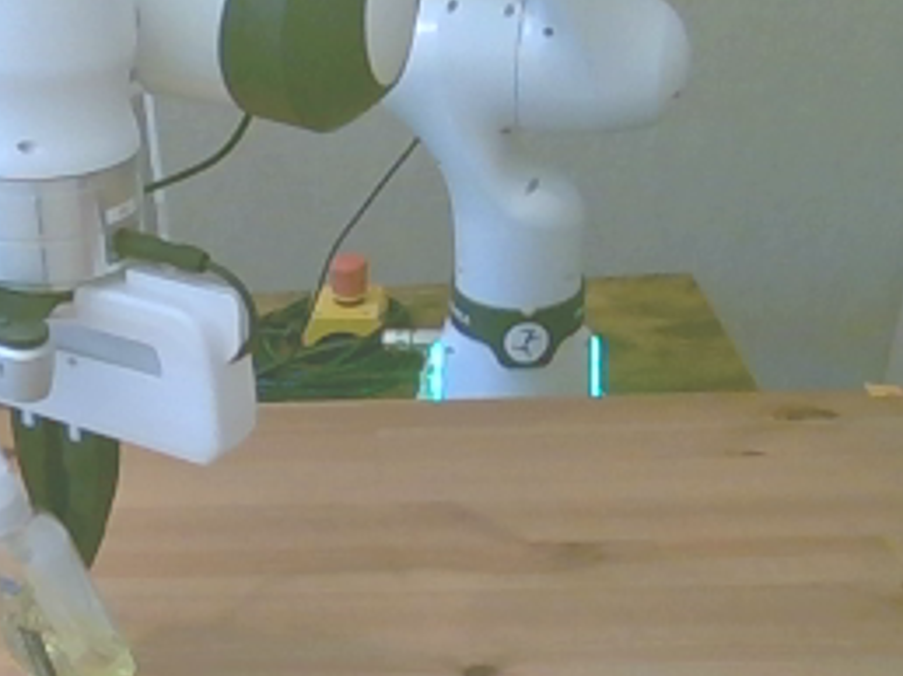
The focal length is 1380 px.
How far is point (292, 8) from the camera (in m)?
0.547
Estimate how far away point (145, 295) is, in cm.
58.0
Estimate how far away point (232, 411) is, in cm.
60.4
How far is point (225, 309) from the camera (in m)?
0.578
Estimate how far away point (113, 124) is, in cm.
56.8
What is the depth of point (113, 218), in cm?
58.2
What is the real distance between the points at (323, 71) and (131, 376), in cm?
15.2
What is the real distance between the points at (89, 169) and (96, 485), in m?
0.166
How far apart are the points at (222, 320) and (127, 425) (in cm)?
7.2
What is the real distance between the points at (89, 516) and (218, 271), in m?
0.167
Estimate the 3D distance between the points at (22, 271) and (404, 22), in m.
0.192
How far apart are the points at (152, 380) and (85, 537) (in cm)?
12.3
